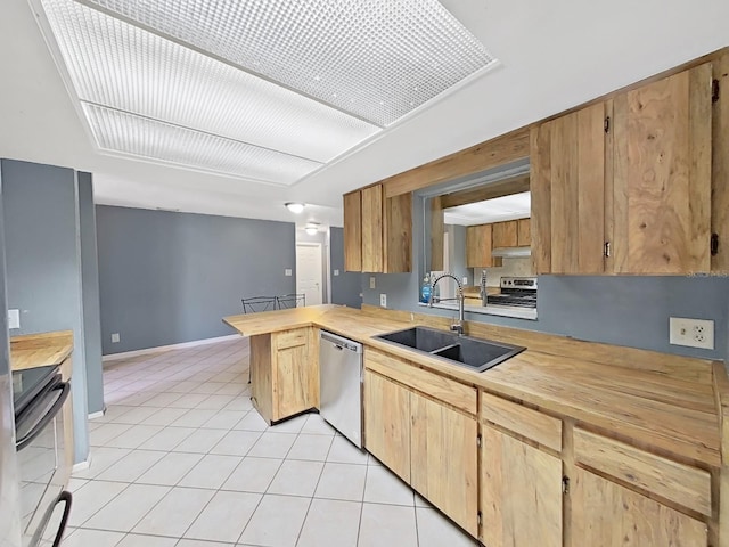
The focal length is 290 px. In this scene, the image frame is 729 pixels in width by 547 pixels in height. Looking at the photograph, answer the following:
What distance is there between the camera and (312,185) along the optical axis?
286 cm

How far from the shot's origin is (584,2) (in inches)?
32.8

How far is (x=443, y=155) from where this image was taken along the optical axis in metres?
2.01

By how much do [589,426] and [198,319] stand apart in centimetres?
553

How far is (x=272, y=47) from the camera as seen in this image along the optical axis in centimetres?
109

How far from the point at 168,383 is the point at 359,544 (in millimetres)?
3077

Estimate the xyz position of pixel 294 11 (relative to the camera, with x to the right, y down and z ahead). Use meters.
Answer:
(-0.23, -0.85, 0.94)

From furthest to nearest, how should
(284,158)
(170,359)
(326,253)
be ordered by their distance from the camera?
(326,253), (170,359), (284,158)

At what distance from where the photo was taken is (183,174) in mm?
2537

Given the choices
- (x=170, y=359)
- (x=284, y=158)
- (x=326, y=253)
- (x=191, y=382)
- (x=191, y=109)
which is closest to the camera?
(x=191, y=109)

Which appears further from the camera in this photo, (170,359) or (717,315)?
(170,359)

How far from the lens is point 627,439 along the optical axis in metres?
0.96

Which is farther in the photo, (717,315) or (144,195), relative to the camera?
(144,195)

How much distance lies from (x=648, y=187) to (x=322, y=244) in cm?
668

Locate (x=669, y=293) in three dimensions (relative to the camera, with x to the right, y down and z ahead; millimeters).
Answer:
(1370, 90, 1296)

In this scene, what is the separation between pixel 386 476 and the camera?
192 cm

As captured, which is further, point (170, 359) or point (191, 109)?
point (170, 359)

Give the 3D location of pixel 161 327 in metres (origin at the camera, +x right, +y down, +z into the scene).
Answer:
(-3.35, 0.89, 4.75)

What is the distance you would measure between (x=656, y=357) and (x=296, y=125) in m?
2.18

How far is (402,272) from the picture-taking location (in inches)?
104

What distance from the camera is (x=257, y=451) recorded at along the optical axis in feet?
7.16

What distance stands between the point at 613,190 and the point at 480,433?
4.03ft

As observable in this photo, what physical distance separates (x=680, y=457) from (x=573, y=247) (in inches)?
32.6
